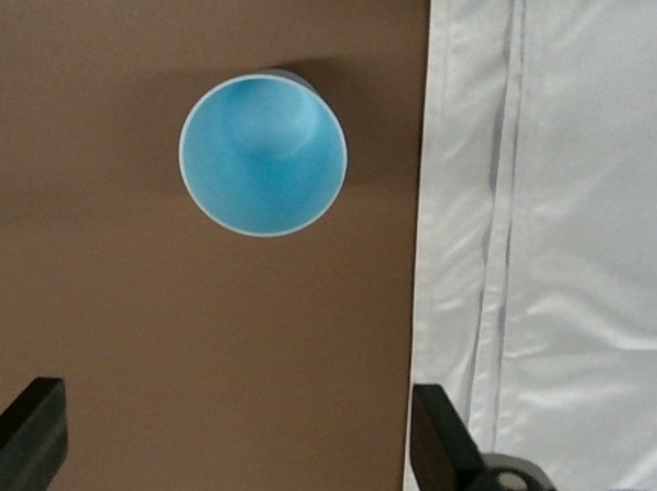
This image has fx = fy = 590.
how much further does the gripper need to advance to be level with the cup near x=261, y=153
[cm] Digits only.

18.8

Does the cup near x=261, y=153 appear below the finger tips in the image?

no

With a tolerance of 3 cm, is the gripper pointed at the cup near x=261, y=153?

no

